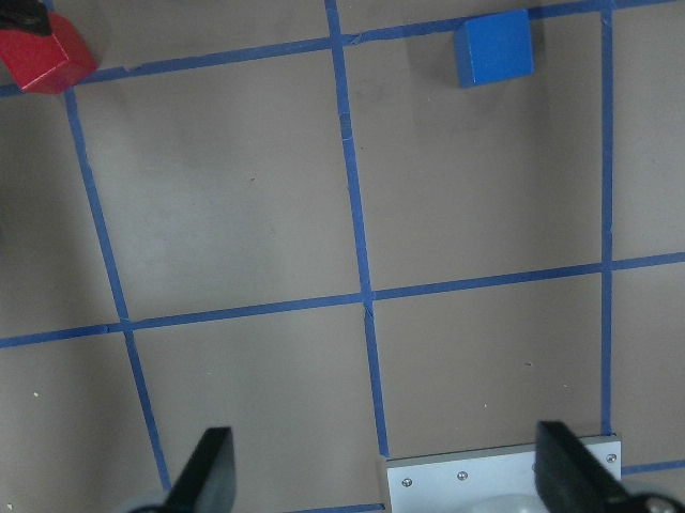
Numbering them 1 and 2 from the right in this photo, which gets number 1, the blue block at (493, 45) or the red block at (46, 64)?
the blue block
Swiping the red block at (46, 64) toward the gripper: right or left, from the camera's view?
right
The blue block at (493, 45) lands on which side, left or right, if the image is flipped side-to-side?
left
